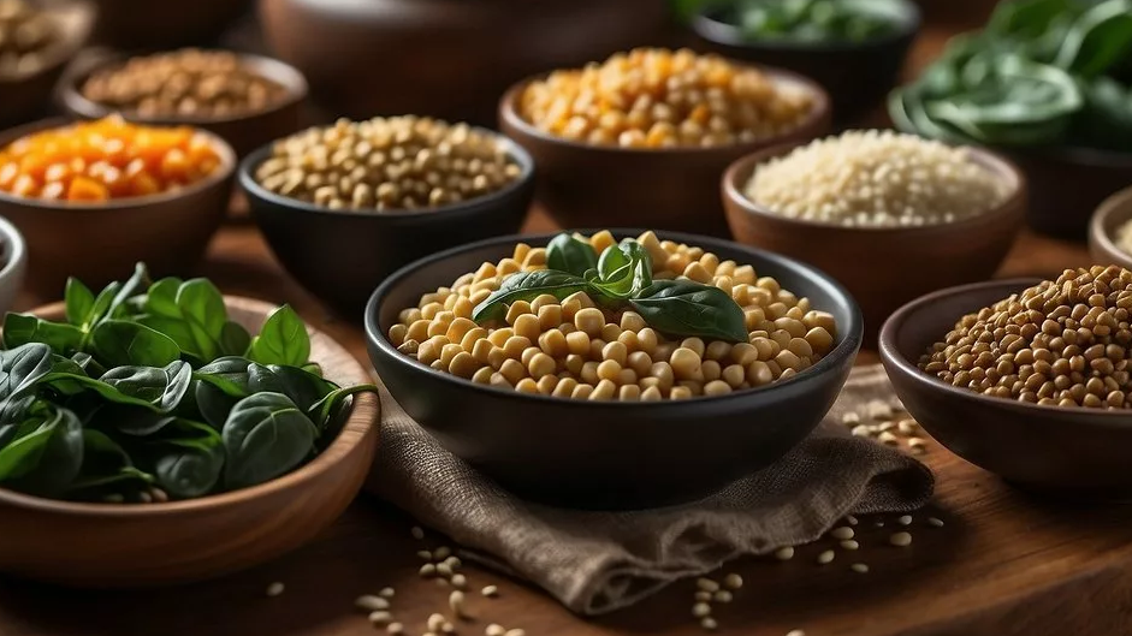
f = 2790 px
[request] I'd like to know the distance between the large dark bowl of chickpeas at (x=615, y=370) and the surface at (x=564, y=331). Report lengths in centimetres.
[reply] 3.4 centimetres.
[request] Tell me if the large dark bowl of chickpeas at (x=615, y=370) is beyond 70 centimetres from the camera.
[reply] Yes.
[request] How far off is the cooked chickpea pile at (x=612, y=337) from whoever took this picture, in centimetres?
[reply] 98.6 centimetres.
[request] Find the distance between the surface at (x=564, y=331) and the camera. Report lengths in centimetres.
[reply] 98.7 centimetres.
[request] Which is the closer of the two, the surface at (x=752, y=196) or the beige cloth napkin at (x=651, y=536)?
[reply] The beige cloth napkin at (x=651, y=536).
